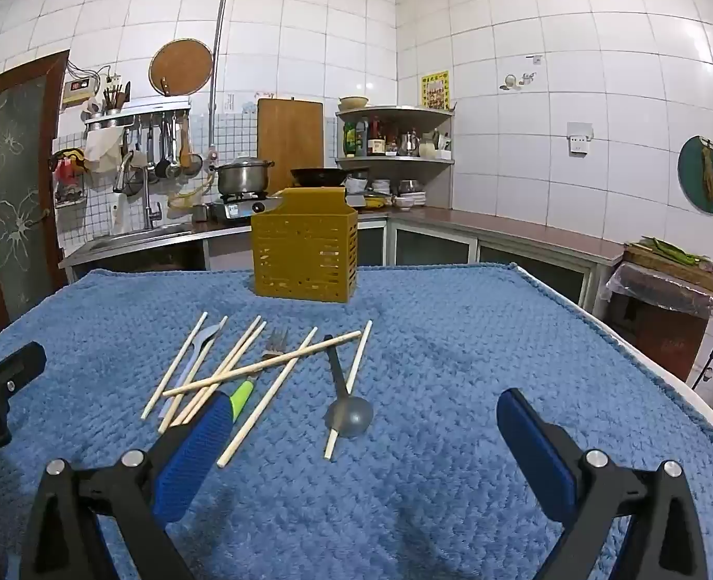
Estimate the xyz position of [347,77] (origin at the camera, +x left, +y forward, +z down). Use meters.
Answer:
(0.068, 1.857, -1.462)

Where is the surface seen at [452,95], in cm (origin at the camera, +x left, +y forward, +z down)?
(-61.3, 172.9, -126.4)

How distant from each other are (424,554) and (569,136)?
1.764 meters

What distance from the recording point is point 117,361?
0.293 metres

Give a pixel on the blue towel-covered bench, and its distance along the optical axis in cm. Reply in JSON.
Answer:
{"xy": [466, 351], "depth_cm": 34.1}

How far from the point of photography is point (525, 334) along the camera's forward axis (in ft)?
1.224

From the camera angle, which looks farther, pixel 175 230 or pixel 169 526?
pixel 175 230

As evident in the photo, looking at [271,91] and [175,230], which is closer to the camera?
[175,230]

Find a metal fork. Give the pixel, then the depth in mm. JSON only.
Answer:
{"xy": [275, 343], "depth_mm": 354}

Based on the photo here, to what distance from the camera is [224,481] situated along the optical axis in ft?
0.574

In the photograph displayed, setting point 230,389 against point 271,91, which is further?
point 271,91

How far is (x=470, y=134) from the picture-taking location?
171.6 centimetres

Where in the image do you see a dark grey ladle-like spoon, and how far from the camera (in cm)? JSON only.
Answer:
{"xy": [349, 413], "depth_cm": 23.3}

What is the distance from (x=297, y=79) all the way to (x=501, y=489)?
2.141 m

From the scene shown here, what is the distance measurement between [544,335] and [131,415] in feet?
1.573

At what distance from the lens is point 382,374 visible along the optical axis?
0.303m

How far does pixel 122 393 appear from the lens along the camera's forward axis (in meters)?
0.243

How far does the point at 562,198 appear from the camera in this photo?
4.434ft

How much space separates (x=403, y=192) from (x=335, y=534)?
2086mm

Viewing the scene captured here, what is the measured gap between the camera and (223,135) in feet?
5.042
